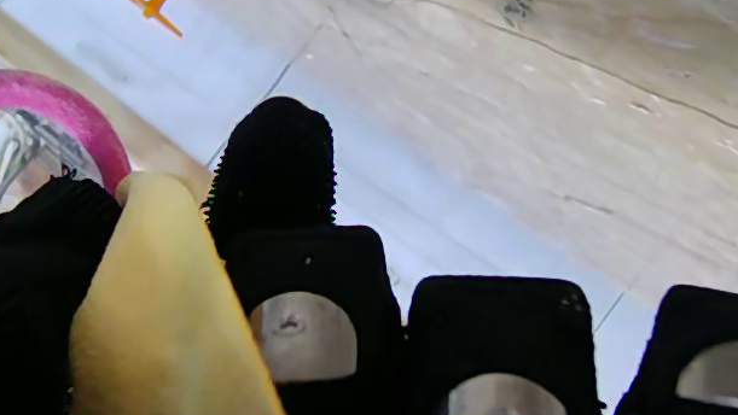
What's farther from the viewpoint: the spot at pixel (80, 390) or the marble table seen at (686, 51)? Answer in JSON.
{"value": "marble table seen at (686, 51)"}
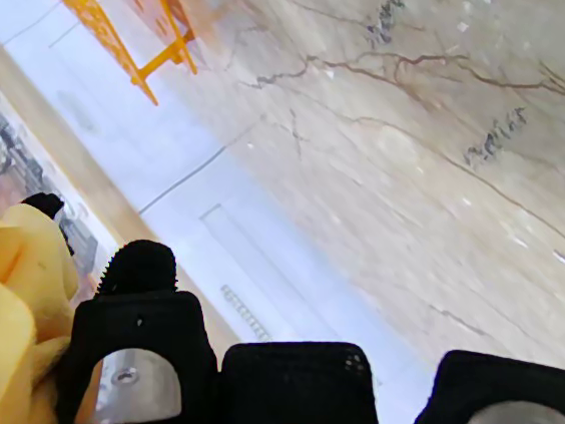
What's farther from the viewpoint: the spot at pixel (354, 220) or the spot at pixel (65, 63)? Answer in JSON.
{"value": "spot at pixel (65, 63)"}
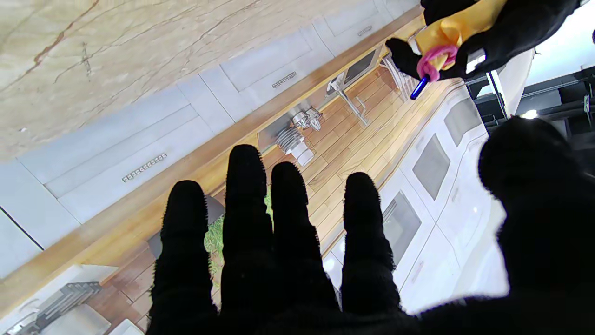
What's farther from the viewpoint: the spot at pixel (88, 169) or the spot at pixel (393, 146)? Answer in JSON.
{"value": "spot at pixel (393, 146)"}
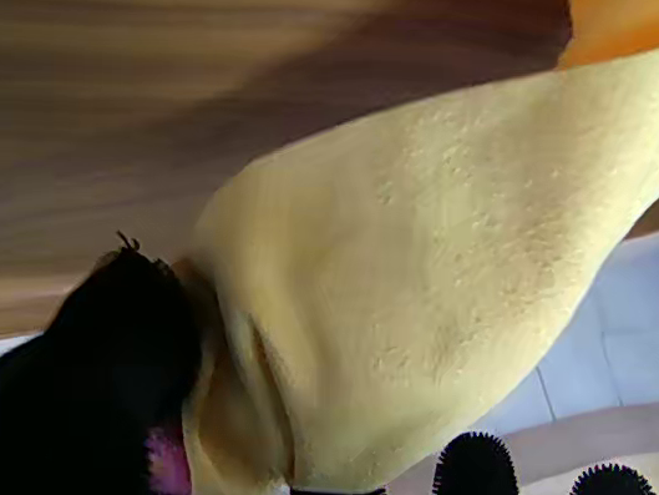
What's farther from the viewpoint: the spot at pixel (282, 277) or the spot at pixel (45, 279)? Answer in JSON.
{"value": "spot at pixel (45, 279)"}
